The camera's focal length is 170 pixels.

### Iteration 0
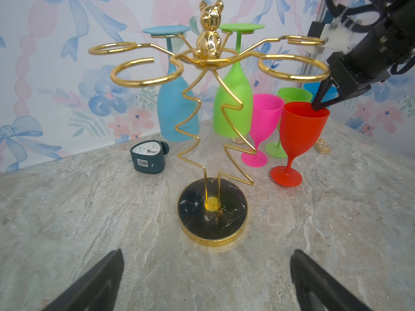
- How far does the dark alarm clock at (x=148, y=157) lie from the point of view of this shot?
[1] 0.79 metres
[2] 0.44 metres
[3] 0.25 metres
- 2

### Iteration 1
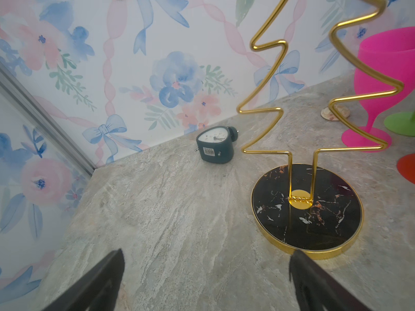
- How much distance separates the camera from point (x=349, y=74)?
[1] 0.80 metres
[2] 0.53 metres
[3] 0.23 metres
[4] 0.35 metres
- 2
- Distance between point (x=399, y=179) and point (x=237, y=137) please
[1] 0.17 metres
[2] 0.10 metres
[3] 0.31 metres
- 3
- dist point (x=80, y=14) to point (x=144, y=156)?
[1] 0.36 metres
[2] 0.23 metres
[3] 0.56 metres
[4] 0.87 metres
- 1

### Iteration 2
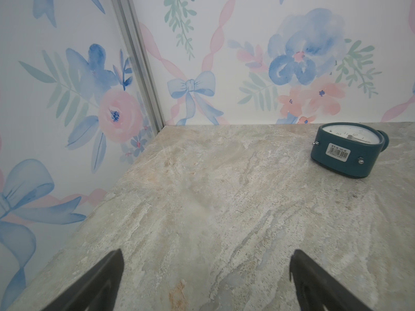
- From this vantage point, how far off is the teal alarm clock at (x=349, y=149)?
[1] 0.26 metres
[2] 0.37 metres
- 1
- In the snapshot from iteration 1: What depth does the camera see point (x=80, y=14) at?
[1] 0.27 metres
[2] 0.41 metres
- 2
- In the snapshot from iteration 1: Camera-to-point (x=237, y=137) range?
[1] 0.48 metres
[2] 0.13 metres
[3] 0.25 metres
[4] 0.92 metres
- 1
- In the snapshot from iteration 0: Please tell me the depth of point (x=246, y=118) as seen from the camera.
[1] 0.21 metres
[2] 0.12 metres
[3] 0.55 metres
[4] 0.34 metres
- 4
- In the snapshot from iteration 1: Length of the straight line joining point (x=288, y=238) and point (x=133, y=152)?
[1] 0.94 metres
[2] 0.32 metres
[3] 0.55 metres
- 3
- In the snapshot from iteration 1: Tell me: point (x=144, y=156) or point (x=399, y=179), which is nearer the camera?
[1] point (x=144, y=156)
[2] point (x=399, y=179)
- 2
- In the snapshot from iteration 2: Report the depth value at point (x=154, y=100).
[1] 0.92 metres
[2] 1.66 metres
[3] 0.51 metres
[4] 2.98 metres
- 3
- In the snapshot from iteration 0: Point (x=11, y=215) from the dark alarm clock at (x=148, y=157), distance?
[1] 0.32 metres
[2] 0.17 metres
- 1
